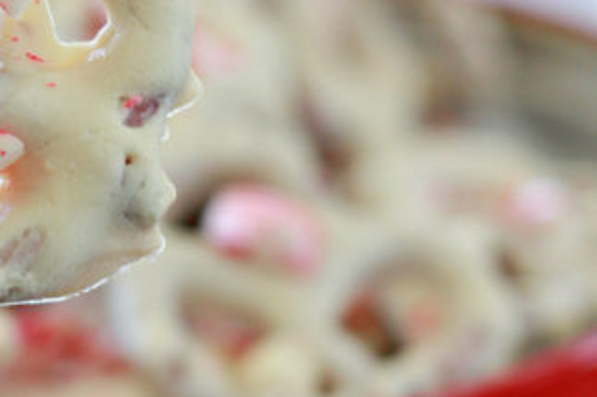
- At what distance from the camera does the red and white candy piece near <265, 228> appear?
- Maybe 14 inches.
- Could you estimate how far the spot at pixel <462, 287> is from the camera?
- That's 14 inches.
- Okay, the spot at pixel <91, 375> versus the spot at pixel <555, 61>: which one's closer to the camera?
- That would be the spot at pixel <91, 375>.
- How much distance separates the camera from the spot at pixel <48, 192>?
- The camera is 9 inches from the spot at pixel <48, 192>.
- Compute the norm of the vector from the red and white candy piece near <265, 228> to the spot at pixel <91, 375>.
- Just about 1 inch.
